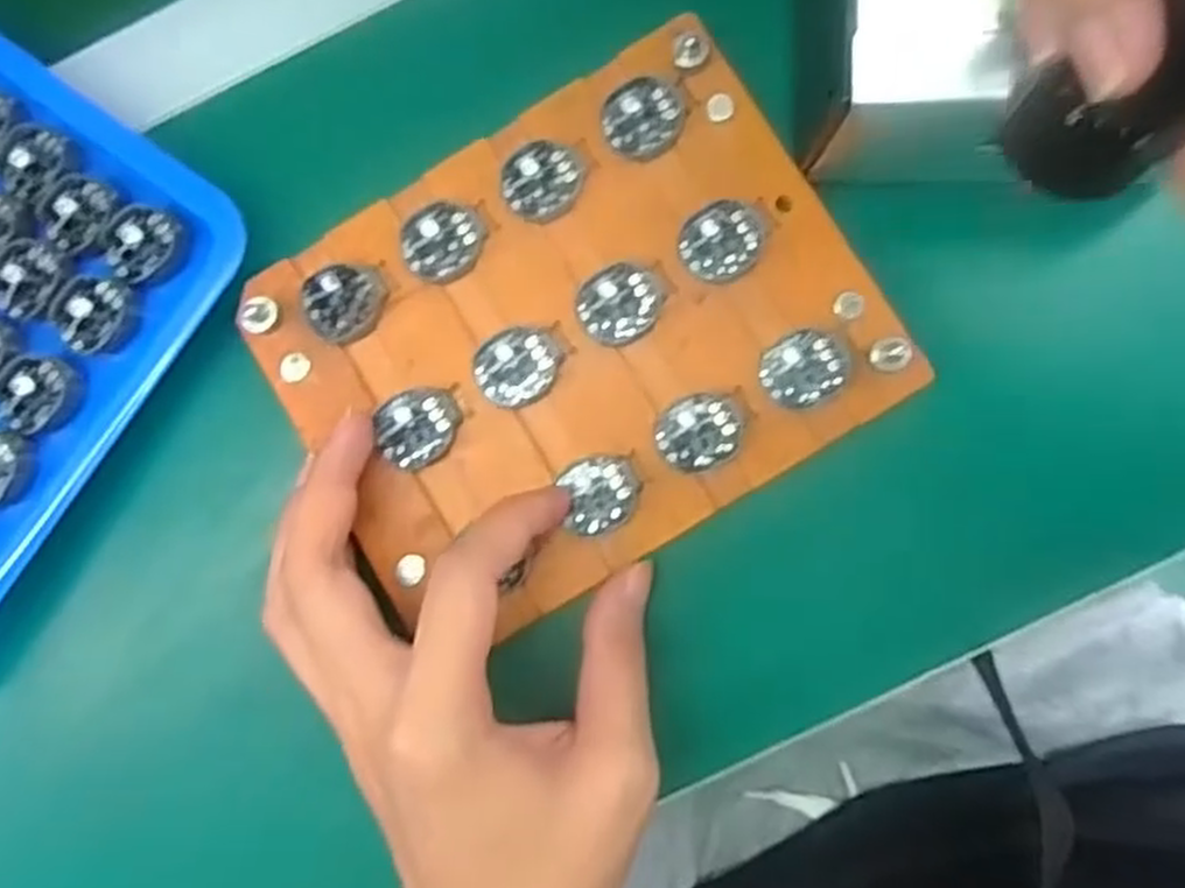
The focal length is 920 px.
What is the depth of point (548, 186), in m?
0.31
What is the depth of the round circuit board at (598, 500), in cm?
30.0
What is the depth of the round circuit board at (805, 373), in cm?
29.7
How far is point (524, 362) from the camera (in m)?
0.30
